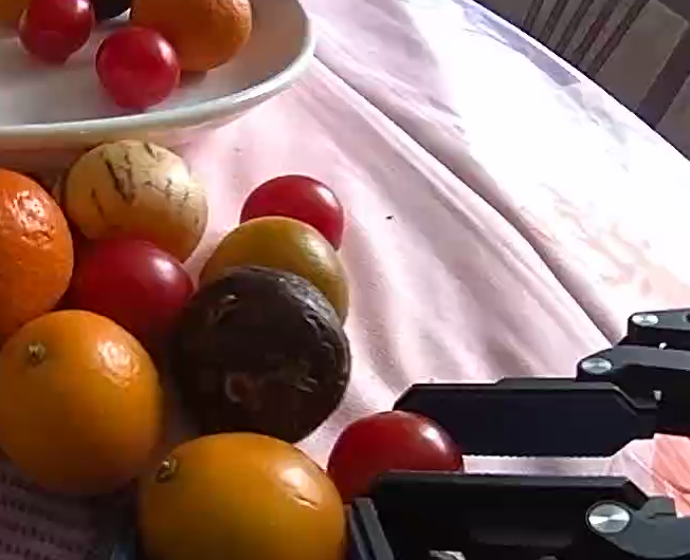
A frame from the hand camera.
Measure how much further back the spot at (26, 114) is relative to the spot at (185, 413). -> ~5.7 cm
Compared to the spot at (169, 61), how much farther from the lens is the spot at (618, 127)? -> ~19.6 cm
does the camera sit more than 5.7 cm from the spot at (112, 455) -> Yes
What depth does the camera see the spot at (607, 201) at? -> ~32.9 cm
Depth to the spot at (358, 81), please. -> ~31.3 cm
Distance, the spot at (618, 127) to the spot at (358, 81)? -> ~20.1 cm
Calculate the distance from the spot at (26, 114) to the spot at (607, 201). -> ~28.0 cm
